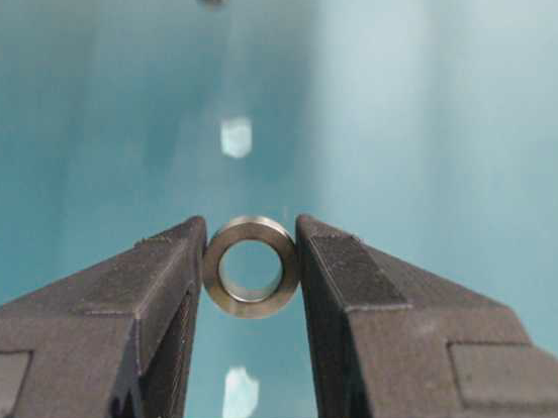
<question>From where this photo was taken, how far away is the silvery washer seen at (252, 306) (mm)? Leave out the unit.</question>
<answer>155</answer>
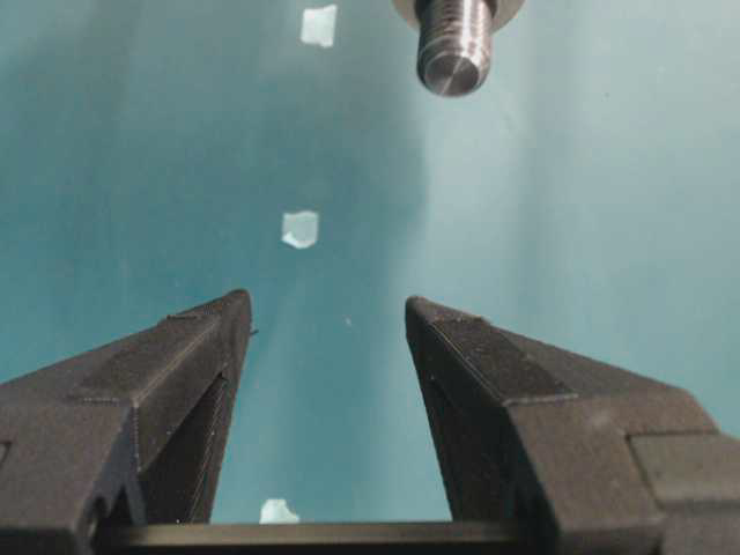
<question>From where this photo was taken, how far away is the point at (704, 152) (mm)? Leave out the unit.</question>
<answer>284</answer>
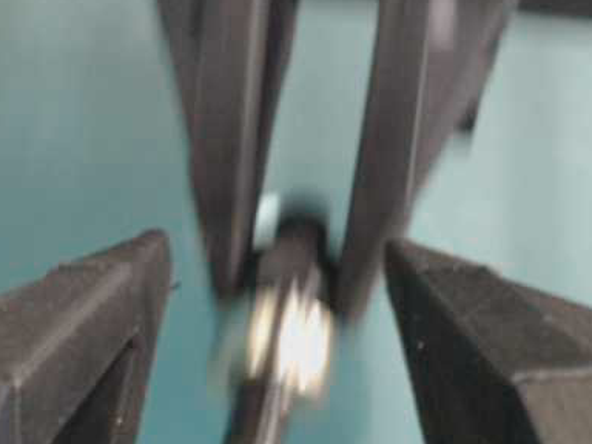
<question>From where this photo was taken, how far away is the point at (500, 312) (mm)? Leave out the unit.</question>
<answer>103</answer>
